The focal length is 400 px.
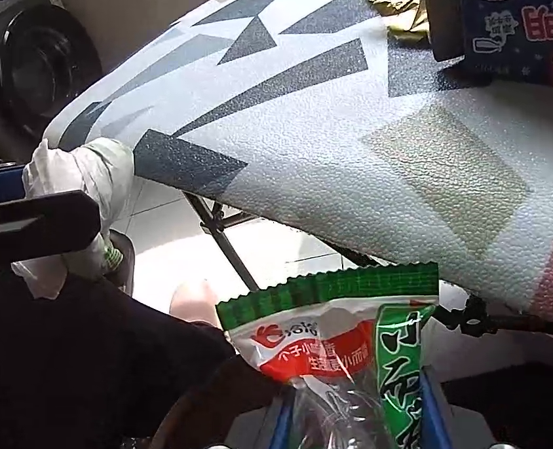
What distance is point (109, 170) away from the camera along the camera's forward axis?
0.461 ft

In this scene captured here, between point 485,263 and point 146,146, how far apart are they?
235mm

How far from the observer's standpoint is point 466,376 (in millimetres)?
542

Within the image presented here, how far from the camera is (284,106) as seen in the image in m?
0.245

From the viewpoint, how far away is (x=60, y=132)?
0.410 metres

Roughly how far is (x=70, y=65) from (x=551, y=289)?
141.8 cm

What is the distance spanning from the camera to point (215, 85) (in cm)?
30.6

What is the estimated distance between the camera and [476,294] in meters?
0.136

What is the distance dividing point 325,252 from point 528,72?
0.634 m

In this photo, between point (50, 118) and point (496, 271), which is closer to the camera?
point (496, 271)

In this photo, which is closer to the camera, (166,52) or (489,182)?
(489,182)

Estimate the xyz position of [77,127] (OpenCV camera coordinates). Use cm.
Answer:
(-21.2, -10.6, 38.2)

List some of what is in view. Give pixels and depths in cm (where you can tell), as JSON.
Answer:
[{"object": "bag", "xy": [74, 176], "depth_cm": 12.9}, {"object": "washing machine", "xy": [23, 57]}, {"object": "green snack wrapper", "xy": [349, 405], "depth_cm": 9.8}]

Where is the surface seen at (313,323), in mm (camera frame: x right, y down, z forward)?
(10, 28, 113)

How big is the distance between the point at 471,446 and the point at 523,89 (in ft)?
0.650

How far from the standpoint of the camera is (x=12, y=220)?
0.349 feet

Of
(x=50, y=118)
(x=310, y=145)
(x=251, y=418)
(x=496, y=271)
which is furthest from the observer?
(x=50, y=118)

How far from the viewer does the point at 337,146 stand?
198mm
